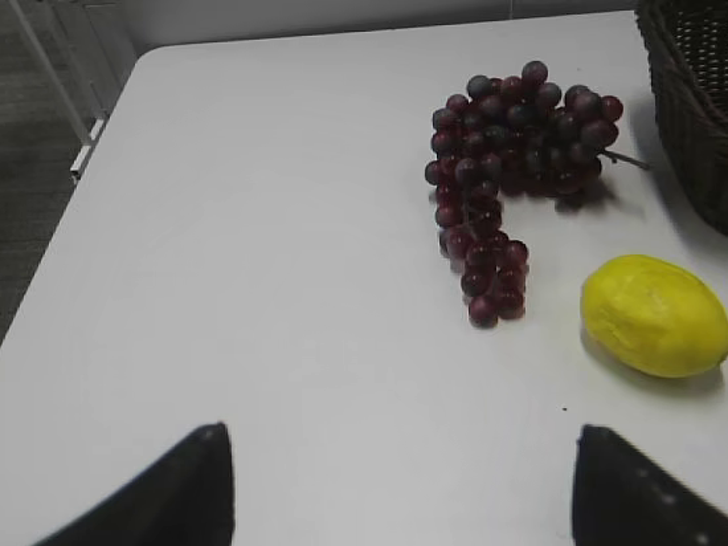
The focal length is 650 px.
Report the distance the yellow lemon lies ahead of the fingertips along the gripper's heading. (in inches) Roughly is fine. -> 9 inches or so.
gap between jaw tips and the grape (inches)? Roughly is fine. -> About 15 inches from the grape.
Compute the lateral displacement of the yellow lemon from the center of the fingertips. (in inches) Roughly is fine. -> That's 5 inches to the right.
